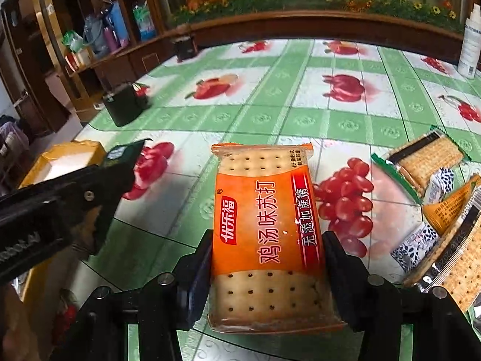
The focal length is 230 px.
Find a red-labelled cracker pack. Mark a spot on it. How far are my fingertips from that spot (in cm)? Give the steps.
Where the fingertips would meet: pixel (269, 238), depth ≈ 12.9 cm
Red-labelled cracker pack: pixel (270, 285), depth ≈ 9.2 cm
Ahead = object depth - fingertip depth = 9.2 - 12.9 = -3.7 cm
Right of the fingertips ≈ 0.0 cm
Down from the fingertips ≈ 1.1 cm
Total distance = sqrt(ahead^2 + right^2 + down^2) = sqrt((-3.7)^2 + 0.0^2 + 1.1^2) = 3.9 cm
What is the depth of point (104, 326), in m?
0.046
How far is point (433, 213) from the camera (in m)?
0.141
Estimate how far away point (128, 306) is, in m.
0.061
